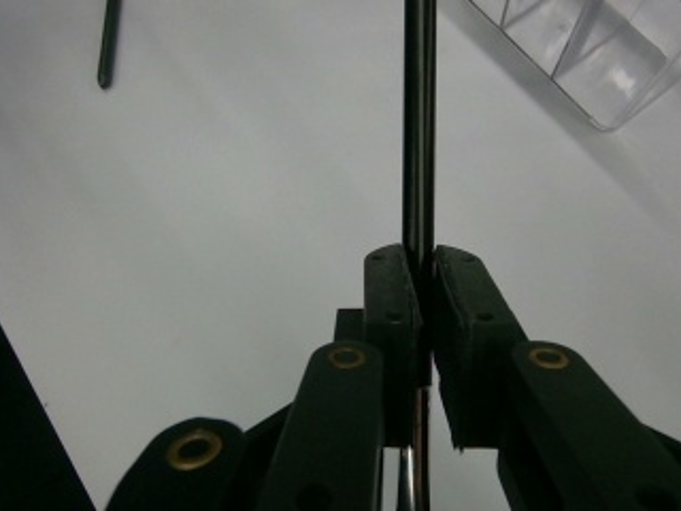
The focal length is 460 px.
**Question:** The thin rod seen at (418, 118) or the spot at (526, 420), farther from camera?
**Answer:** The thin rod seen at (418, 118), it's more distant.

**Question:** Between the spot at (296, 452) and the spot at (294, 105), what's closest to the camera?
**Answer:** The spot at (296, 452) is nearer.

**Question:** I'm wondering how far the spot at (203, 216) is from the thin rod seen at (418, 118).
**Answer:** Approximately 19.1 cm.

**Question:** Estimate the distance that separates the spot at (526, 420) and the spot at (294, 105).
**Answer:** Estimated: 23.3 cm.

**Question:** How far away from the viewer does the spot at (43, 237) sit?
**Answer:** Around 26.7 cm.

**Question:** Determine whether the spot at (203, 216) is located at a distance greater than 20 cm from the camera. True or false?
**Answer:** True.

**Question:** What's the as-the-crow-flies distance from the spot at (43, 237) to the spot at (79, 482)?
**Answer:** Close to 13.2 cm.

